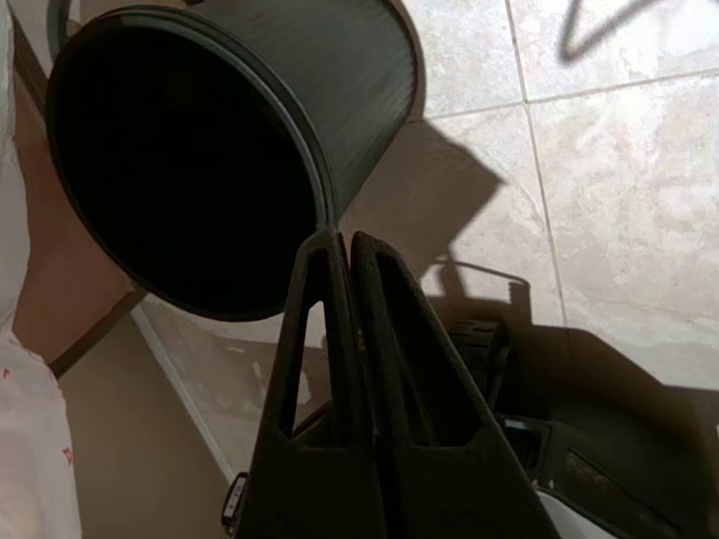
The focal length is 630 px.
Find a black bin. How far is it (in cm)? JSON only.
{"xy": [232, 101], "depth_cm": 67.9}
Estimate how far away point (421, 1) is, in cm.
59.5
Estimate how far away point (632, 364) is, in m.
0.703
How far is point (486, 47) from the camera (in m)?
0.591
